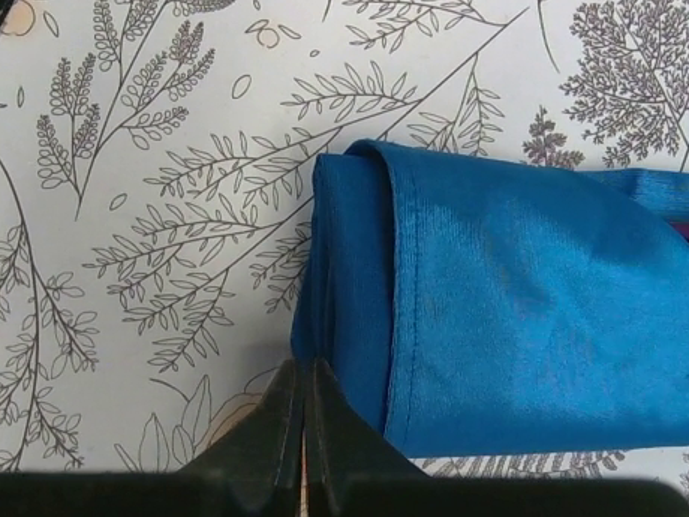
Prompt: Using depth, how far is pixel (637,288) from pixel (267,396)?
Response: 11.2 centimetres.

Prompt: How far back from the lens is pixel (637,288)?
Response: 16.7 centimetres.

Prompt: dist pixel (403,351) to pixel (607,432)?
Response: 7.2 centimetres.

